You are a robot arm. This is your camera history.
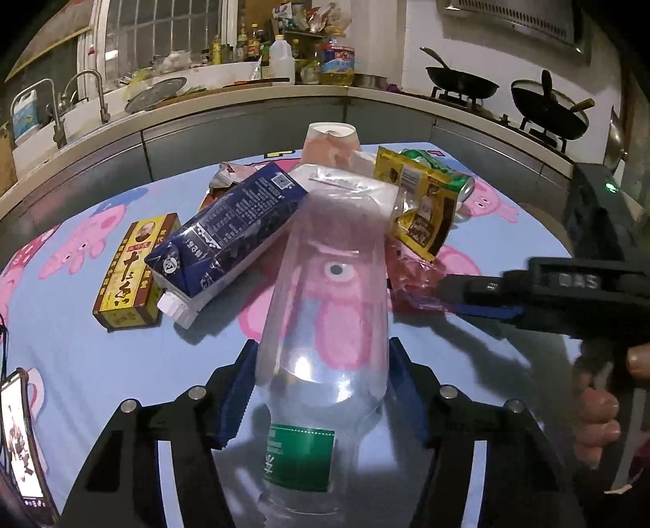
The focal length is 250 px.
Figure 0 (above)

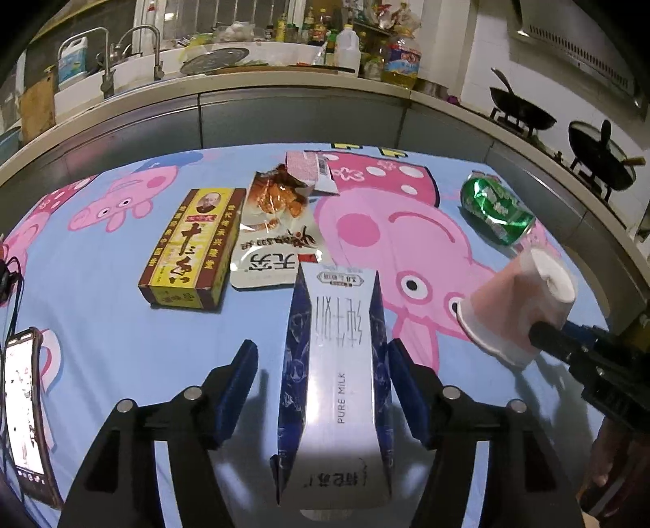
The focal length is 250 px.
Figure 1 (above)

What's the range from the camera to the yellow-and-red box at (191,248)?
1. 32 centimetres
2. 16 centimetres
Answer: 2. 16 centimetres
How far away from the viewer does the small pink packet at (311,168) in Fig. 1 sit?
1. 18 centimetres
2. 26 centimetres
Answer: 2. 26 centimetres
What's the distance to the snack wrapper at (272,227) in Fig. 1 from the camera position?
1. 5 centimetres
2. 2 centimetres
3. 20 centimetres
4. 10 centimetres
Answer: 3. 20 centimetres
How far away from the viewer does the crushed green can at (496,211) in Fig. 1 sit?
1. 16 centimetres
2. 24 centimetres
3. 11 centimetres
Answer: 2. 24 centimetres
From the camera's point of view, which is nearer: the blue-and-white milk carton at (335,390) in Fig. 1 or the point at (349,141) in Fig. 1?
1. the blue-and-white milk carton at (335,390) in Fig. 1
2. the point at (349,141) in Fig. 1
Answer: 1. the blue-and-white milk carton at (335,390) in Fig. 1
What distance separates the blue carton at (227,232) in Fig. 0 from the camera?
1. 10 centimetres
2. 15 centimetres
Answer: 2. 15 centimetres
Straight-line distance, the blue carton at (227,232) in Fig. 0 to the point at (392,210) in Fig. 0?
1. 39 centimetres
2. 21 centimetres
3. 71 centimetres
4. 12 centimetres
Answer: 4. 12 centimetres
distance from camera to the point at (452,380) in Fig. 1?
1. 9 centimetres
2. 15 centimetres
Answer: 2. 15 centimetres
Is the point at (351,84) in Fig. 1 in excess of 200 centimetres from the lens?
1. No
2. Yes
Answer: 1. No
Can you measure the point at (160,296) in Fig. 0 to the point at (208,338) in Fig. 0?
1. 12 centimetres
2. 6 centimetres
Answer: 2. 6 centimetres
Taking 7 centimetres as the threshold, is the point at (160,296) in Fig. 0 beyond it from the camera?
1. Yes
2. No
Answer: 1. Yes
